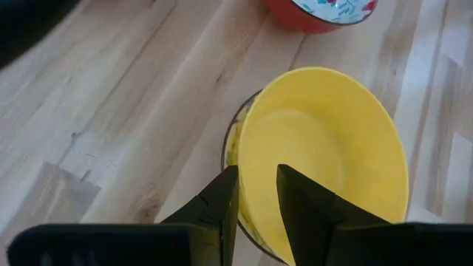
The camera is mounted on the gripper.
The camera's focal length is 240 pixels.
### Along the approach axis, how far is the yellow mini bowl near (319,128) ahead of the jaws? (Unit: cm) Tell me briefly.
It's 7.9 cm.

### What lateral correction lines the TCP up with the yellow mini bowl near (319,128)? (Unit: cm) Tell me briefly.
I'd say 5.3 cm to the right.

